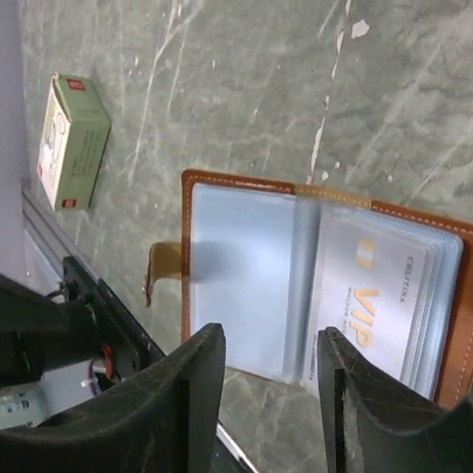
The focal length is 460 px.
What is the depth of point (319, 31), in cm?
19.6
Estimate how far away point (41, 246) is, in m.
0.609
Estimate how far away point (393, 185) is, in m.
0.182
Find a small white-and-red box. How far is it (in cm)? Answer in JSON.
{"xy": [73, 139], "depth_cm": 37.1}
